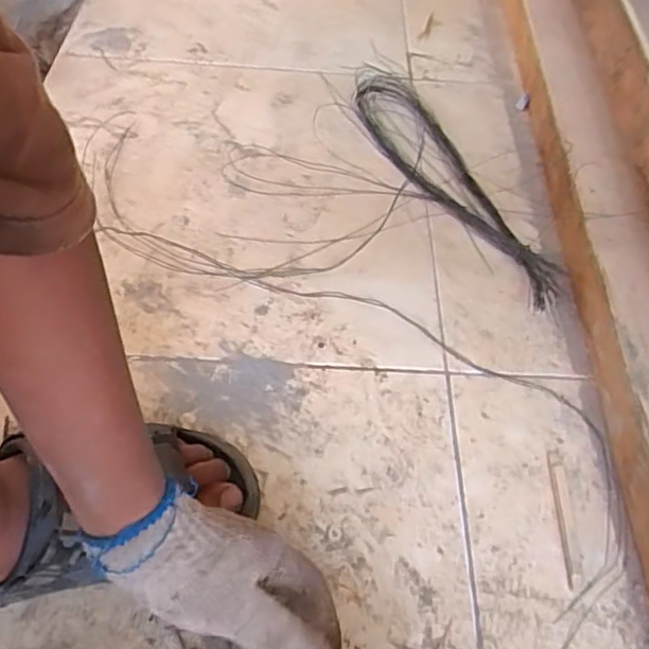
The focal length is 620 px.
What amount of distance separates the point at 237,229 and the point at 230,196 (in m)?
0.055

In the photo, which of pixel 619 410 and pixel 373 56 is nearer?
pixel 619 410

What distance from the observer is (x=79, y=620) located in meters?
0.447

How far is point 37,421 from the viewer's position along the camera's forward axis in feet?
0.970

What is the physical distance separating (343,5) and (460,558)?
855 millimetres

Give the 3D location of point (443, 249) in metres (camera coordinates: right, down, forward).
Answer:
(0.131, -0.082, 0.684)

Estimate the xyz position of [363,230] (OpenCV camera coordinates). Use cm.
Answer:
(4.3, -10.5, 69.5)

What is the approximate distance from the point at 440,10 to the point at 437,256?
0.531m

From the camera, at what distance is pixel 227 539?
33.6cm

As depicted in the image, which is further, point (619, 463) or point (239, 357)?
point (239, 357)

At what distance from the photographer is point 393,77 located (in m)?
0.854

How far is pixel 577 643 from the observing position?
45.6cm

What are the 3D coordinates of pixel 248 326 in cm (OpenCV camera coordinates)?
(-7.4, 0.2, 61.2)

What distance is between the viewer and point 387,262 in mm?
673

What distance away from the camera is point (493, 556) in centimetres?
49.2

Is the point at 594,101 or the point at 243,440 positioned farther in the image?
the point at 594,101

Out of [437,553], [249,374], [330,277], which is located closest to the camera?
[437,553]

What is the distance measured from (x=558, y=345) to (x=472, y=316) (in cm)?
8.7

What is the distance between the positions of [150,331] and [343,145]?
34.5 centimetres

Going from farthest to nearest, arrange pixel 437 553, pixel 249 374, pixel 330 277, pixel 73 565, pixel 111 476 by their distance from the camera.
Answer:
pixel 330 277 → pixel 249 374 → pixel 437 553 → pixel 73 565 → pixel 111 476

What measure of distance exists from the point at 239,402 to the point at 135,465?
9.61 inches

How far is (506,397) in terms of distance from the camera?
581mm

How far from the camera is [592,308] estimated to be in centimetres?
60.9
